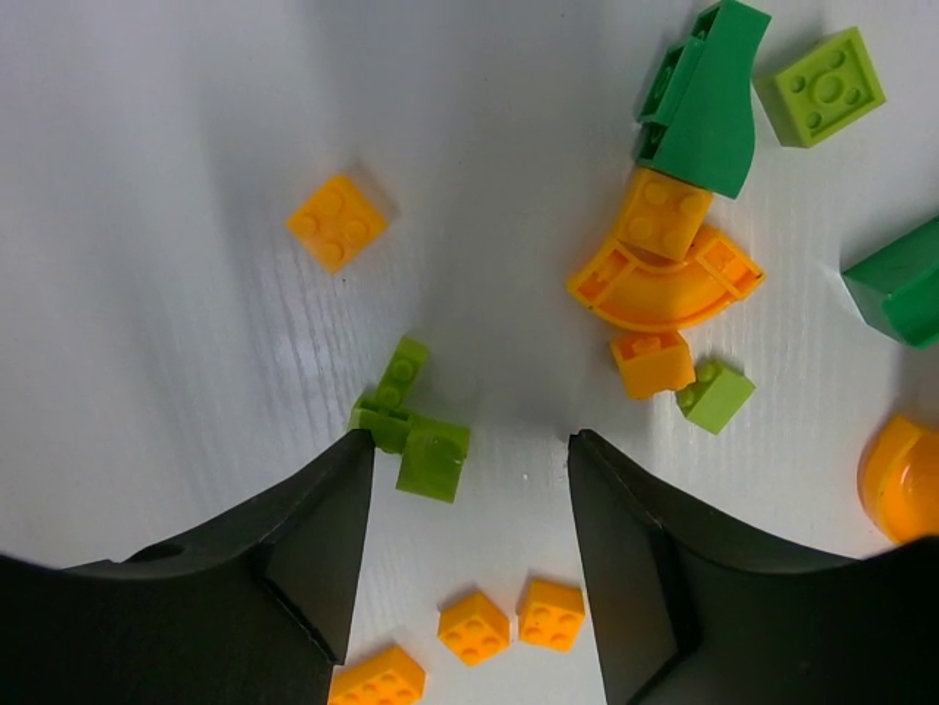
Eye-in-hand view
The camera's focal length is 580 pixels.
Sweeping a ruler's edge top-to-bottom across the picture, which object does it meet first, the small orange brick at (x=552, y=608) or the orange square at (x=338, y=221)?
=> The orange square.
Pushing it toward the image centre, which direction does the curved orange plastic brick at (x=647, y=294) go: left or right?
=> Left.
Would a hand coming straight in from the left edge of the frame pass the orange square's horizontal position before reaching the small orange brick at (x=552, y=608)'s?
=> Yes.
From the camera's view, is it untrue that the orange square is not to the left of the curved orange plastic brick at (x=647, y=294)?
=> Yes.
